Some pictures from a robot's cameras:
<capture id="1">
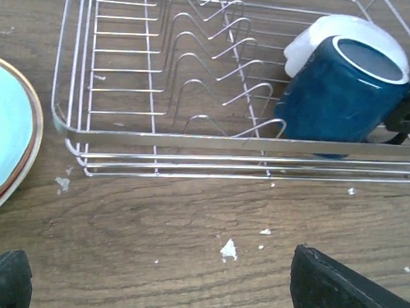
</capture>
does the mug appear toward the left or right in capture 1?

right

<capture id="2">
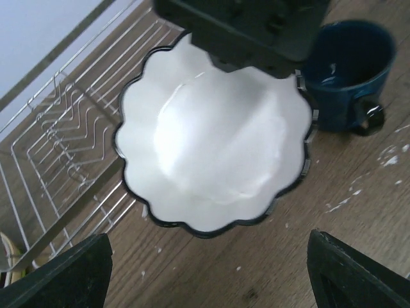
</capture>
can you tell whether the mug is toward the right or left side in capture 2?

right

